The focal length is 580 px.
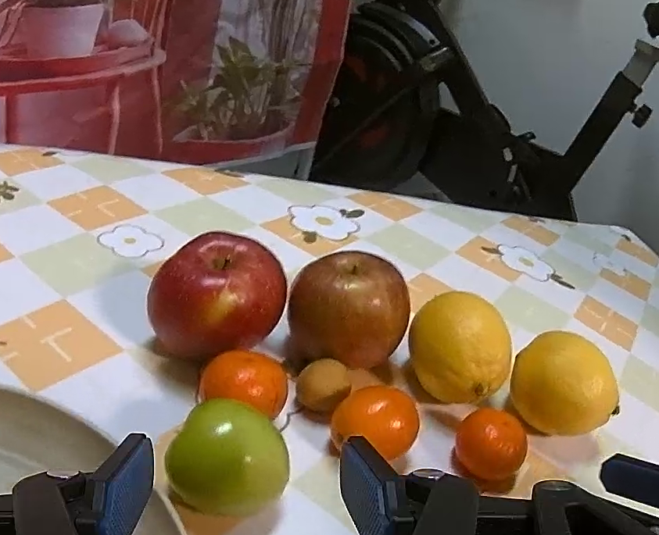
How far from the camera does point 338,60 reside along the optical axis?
4.329 ft

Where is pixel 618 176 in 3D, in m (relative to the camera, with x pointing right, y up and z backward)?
(0.745, 0.240, -1.358)

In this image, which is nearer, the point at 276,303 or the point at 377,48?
the point at 276,303

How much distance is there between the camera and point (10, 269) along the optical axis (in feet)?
1.025

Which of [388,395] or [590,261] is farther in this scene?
[590,261]

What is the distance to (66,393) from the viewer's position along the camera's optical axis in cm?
24.9

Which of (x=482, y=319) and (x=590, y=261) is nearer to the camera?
(x=482, y=319)

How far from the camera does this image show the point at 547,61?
4.522ft

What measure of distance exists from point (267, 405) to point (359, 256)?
10.1cm

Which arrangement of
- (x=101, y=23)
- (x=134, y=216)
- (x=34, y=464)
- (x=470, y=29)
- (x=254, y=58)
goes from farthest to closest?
1. (x=470, y=29)
2. (x=254, y=58)
3. (x=101, y=23)
4. (x=134, y=216)
5. (x=34, y=464)

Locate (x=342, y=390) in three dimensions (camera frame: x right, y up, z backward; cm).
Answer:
(0.6, -5.8, -27.4)

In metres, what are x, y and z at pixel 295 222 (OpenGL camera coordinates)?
(-0.026, 0.035, -0.449)

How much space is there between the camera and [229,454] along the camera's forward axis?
20.1 cm

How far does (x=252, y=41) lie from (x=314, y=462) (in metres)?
1.010

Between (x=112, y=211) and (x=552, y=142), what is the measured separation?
4.286 ft

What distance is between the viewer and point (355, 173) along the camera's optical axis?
1.516 meters

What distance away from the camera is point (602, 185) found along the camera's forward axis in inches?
54.97

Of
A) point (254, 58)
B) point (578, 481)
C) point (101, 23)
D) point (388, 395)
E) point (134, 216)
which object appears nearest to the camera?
point (388, 395)

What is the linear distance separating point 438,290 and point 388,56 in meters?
1.058

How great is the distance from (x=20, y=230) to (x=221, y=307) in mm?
186

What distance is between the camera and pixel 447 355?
0.943 ft

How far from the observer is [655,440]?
0.326 metres
